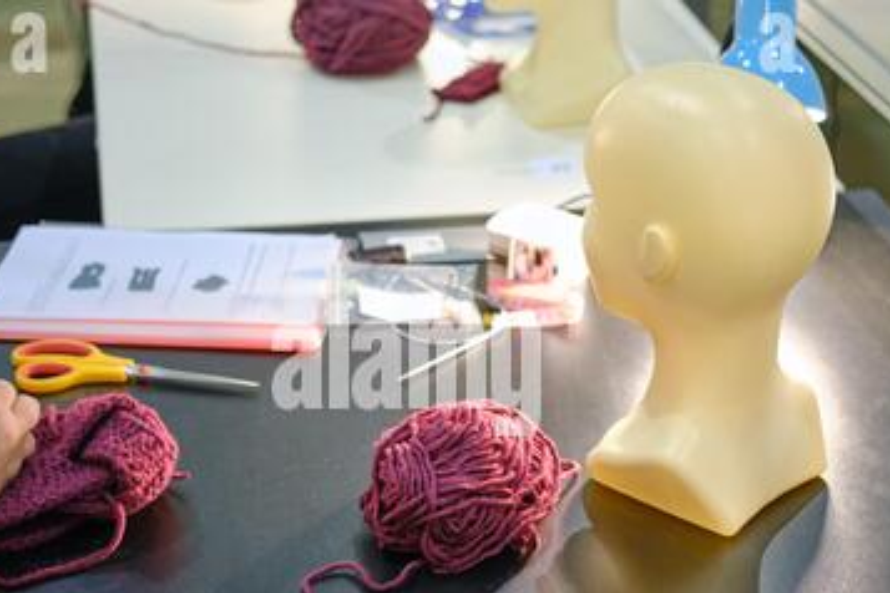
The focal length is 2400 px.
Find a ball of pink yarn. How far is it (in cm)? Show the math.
Location: (462, 484)
Edges: (362, 509), (577, 464)
Size in the image = √((577 - 362)² + (509 - 464)²) = 220 px
Actual size ≈ 15.2 cm
Distance from the camera = focal length · actual size / size in the image = 2400 · 15.2 / 220 = 165.8 cm
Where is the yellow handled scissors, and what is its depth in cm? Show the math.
Location: (100, 370)
Edges: (13, 362), (258, 384)
Size in the image = √((258 - 13)² + (384 - 362)²) = 246 px
Actual size ≈ 19.3 cm
Distance from the camera = focal length · actual size / size in the image = 2400 · 19.3 / 246 = 188.3 cm
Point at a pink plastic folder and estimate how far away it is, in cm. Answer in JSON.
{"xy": [158, 287], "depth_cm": 202.2}
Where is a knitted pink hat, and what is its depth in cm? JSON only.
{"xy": [71, 494], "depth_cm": 169.3}
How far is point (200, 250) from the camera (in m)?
2.092
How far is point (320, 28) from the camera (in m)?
2.515
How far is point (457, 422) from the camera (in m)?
1.680
